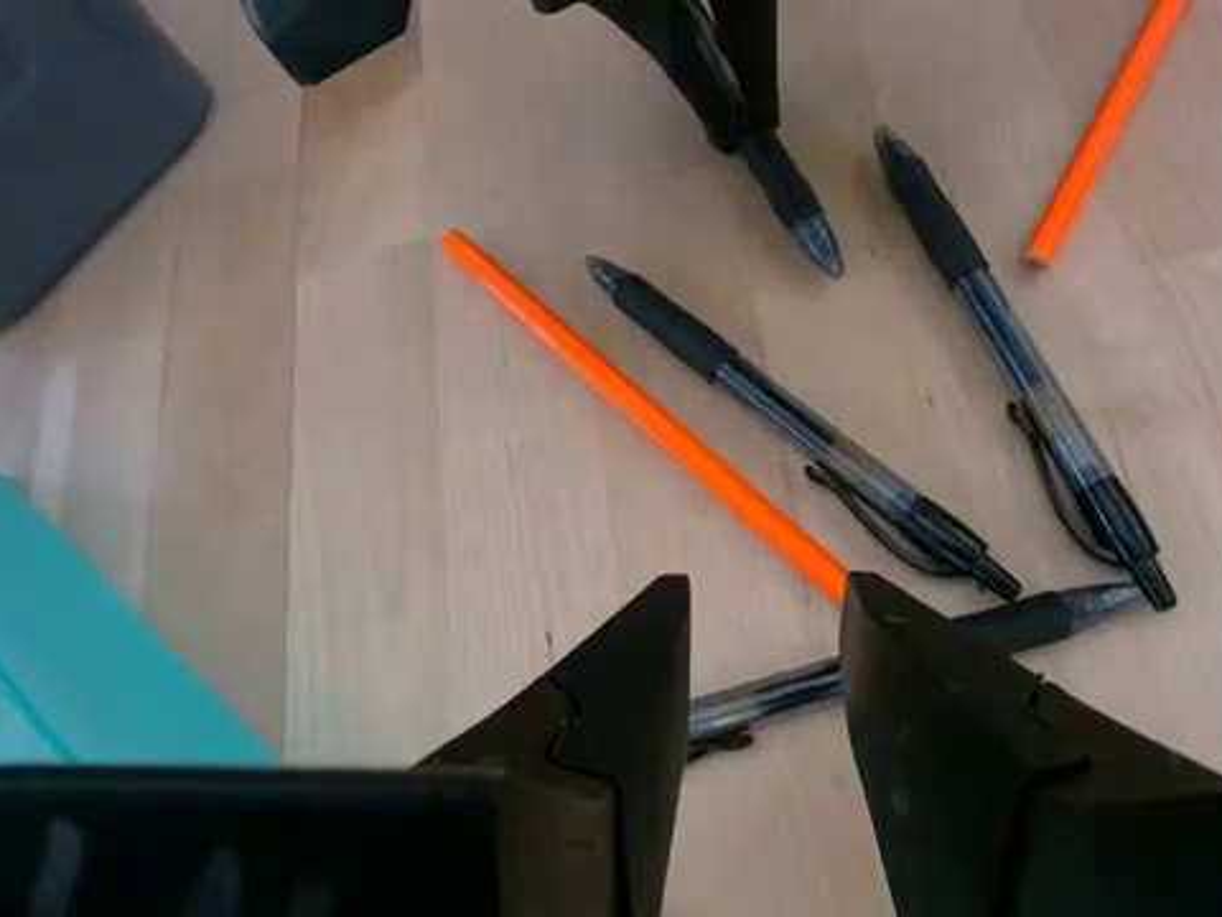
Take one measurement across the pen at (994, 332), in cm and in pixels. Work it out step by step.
Actual size ≈ 13.9 cm
Edge pixels: (877, 137), (1159, 609)
Size in pixels = √((1159 − 877)² + (609 − 137)²) = 550 px
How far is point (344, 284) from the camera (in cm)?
26.1
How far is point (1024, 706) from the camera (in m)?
0.068
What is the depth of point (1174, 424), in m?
0.189
